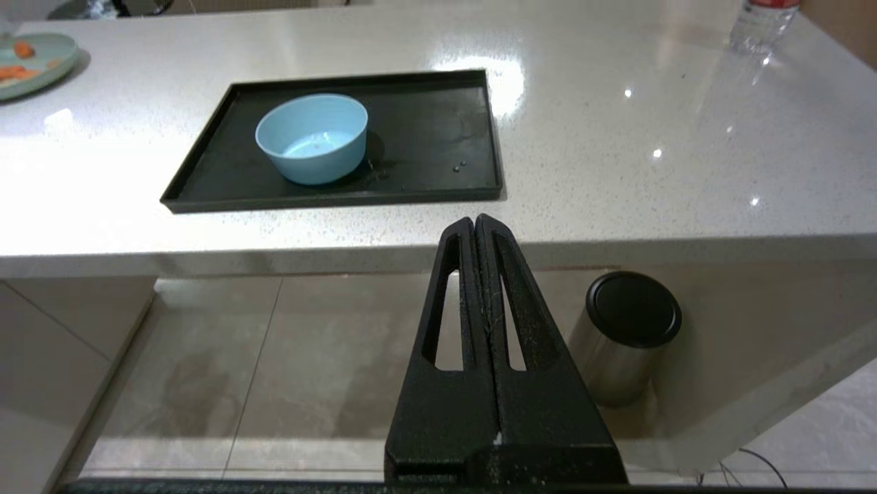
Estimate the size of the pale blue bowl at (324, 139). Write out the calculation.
True span ≈ 12.2 cm
Endpoints: (255, 139), (365, 139)
Span in pixels = 365 - 255 = 110 px
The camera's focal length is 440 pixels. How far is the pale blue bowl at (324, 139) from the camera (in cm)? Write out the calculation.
Depth = focal length · true span / span in pixels = 440 · 12.2 / 110 = 48.8 cm
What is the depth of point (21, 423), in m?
0.953
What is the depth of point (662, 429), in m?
1.097
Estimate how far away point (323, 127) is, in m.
0.532
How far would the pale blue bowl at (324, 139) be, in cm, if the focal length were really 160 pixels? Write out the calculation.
Depth = focal length · true span / span in pixels = 160 · 12.2 / 110 = 17.7 cm
